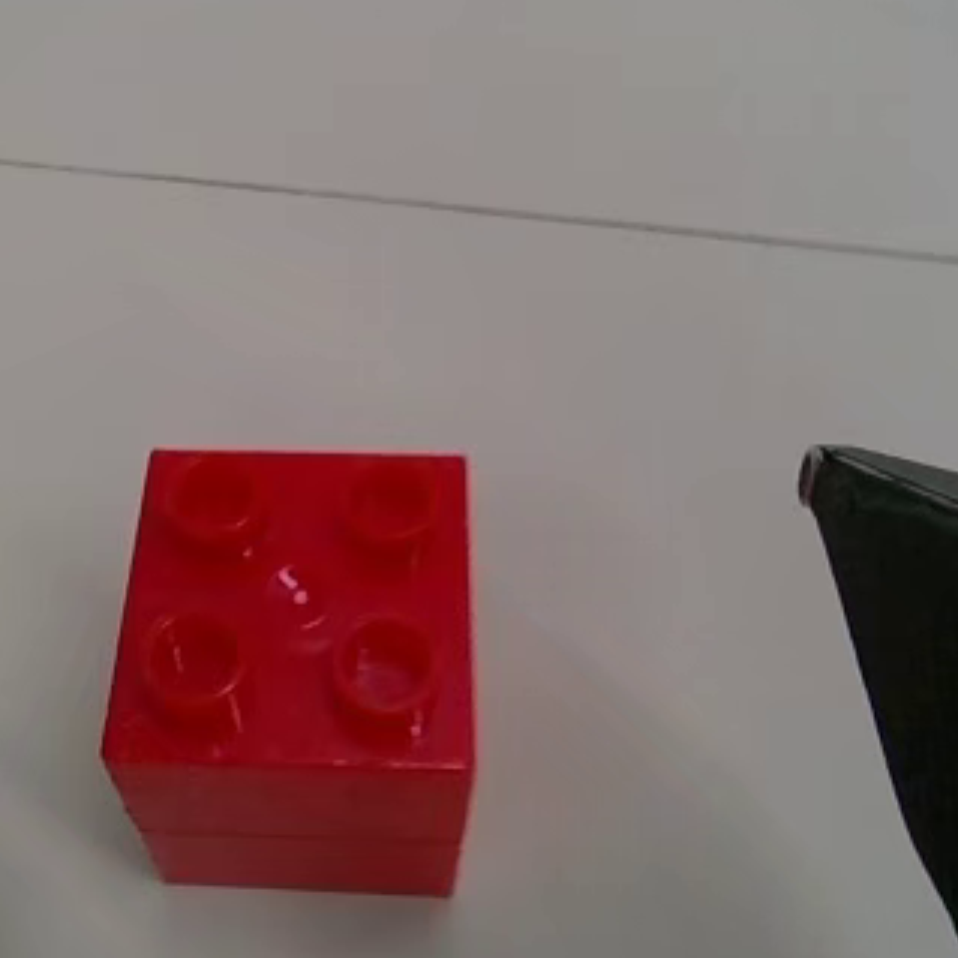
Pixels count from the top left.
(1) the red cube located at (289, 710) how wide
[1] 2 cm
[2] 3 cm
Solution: 2
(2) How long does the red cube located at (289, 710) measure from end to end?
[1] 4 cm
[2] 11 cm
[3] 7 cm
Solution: 1
